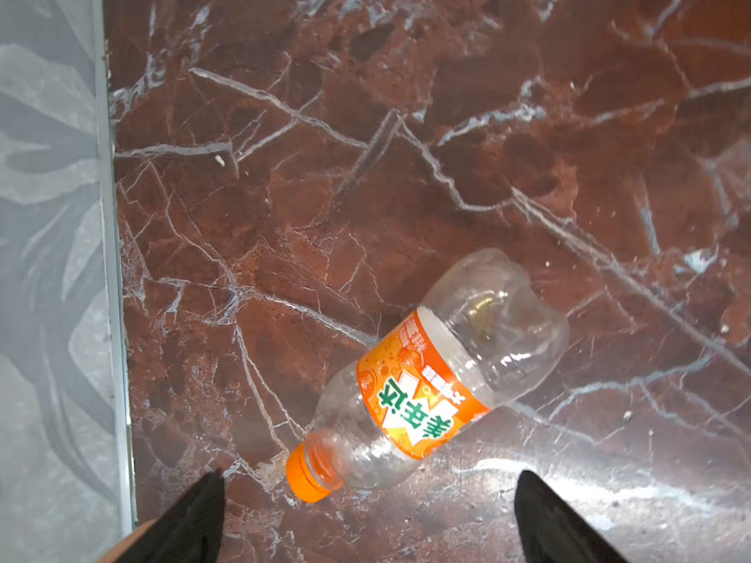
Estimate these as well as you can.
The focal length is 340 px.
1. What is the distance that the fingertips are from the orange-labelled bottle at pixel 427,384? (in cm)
~6.1 centimetres
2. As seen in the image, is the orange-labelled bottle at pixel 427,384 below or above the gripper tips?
above
